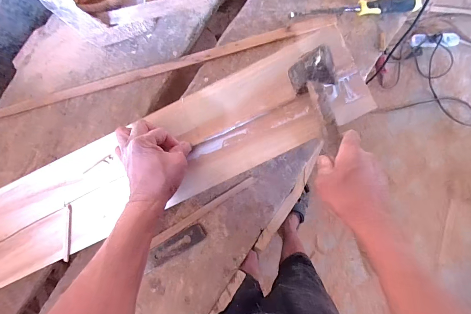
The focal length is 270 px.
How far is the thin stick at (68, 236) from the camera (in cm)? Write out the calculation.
Edges: (69, 203), (66, 262)
Real size ≈ 9.9 cm
Size in pixels = sqrt((69 - 66)^2 + (262 - 203)^2) = 59 px
Distance = focal length * real size / size in pixels = 270 * 9.9 / 59 = 45.3 cm
